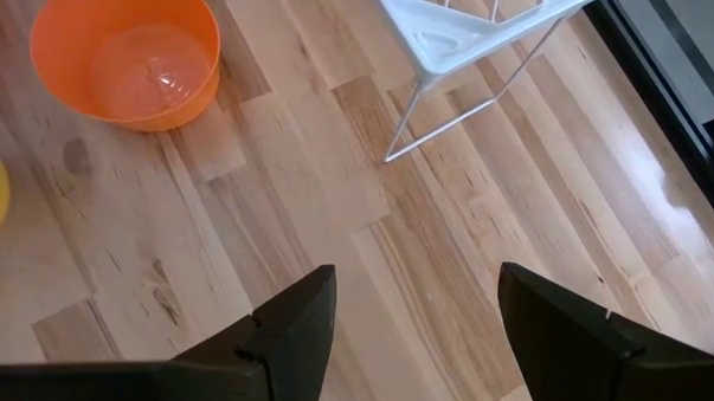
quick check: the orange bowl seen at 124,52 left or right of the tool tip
From what I can see, left.
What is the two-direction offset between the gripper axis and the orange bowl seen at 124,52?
Move the gripper 22.0 centimeters left and 7.0 centimeters up.
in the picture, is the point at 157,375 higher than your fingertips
No.
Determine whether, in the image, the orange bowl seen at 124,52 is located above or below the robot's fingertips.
The orange bowl seen at 124,52 appears above the robot's fingertips in the image.
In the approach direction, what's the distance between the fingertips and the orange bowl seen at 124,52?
Something like 23.2 centimeters.
